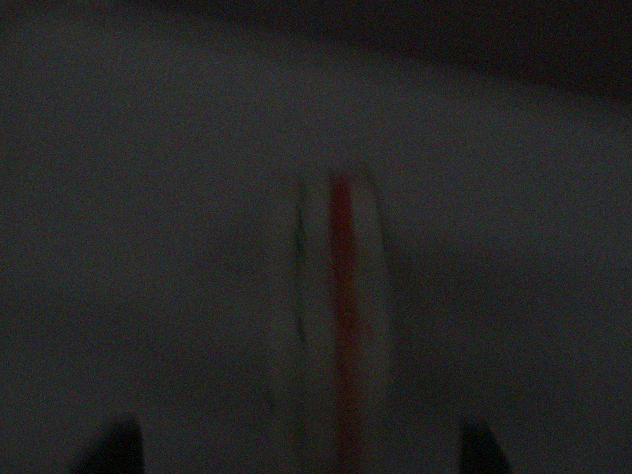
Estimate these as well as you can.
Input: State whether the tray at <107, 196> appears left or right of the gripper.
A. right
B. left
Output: B. left
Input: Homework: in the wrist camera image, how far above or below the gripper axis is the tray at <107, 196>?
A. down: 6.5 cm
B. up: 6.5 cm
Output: B. up: 6.5 cm
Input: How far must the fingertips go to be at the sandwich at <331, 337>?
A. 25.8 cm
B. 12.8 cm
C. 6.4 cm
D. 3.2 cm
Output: C. 6.4 cm
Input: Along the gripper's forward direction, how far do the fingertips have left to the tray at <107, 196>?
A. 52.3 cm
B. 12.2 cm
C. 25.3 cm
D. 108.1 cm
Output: B. 12.2 cm
